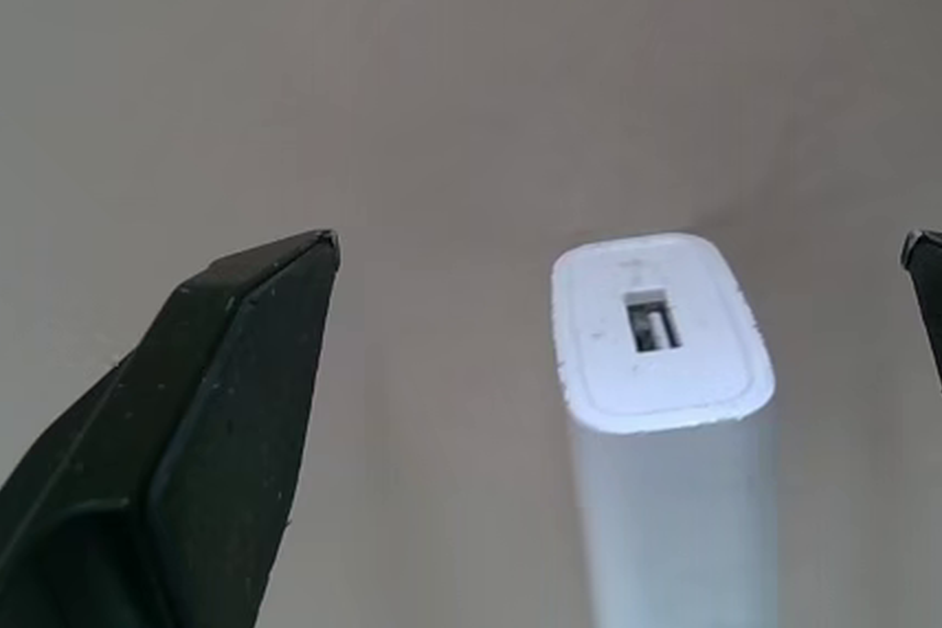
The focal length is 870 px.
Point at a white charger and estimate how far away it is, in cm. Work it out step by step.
Position in the image: (664, 361)
Endpoints: (577, 484), (775, 456)
Size in pixels = sqrt((775 - 577)^2 + (484 - 456)^2) = 200 px
Actual size: about 2.1 cm
Depth = focal length * actual size / size in pixels = 870 * 2.1 / 200 = 9.1 cm
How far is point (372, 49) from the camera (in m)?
0.114
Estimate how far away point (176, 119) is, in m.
0.117
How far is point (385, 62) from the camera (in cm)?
11.5
